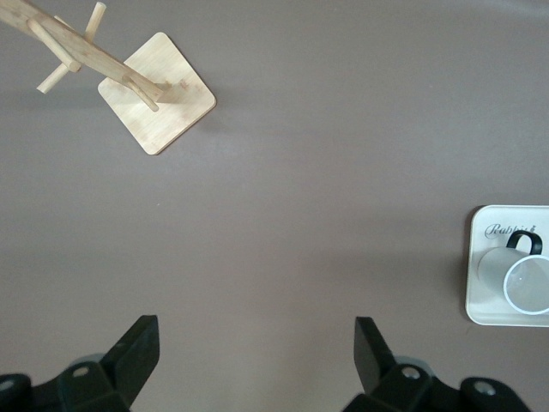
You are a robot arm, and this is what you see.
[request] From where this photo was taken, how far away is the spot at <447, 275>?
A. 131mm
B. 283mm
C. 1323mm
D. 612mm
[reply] D.
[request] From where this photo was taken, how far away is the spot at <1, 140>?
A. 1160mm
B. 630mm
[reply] B.
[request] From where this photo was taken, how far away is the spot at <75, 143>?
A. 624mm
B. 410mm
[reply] A.
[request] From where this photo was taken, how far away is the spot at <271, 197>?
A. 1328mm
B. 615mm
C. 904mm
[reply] B.
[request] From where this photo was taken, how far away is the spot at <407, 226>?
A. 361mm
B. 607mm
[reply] B.
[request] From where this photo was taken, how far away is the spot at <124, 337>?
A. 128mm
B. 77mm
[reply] A.
